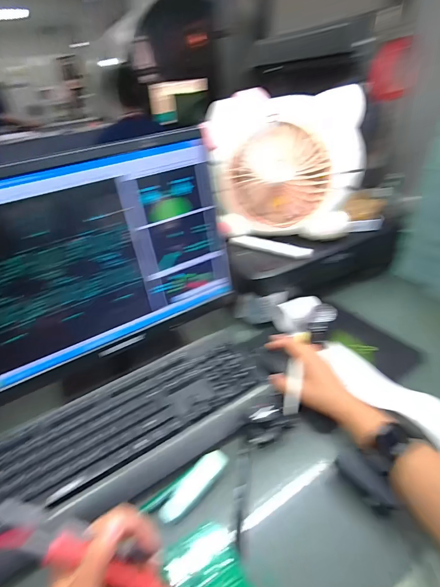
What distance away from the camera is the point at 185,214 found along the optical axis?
49.2 cm

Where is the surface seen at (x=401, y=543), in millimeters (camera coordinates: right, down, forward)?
(177, 245, 323)

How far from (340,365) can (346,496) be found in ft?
0.712

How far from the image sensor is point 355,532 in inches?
13.36

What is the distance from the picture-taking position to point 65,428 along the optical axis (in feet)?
1.362

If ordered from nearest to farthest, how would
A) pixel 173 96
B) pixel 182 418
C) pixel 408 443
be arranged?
pixel 408 443, pixel 182 418, pixel 173 96

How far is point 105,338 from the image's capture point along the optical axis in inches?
19.43

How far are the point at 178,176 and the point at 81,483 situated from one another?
0.427 m

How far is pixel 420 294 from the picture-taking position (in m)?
0.655

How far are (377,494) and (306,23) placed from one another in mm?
2029

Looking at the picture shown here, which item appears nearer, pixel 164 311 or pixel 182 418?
pixel 182 418

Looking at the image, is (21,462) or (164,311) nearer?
(21,462)

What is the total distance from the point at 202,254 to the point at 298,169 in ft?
0.776

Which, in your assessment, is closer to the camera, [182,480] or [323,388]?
[182,480]

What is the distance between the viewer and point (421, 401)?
44.6 centimetres

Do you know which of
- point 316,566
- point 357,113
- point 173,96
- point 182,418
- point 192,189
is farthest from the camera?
point 173,96

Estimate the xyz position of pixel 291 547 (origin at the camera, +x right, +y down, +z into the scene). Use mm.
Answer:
(75, 269, 343)

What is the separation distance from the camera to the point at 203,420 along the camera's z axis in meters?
0.431

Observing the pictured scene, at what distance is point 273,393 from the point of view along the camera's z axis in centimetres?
45.8

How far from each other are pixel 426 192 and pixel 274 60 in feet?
6.688

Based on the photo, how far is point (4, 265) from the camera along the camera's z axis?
0.378 m

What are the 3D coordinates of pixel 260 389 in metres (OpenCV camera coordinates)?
(0.057, 0.139, 0.464)

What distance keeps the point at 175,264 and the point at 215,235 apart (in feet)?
0.282
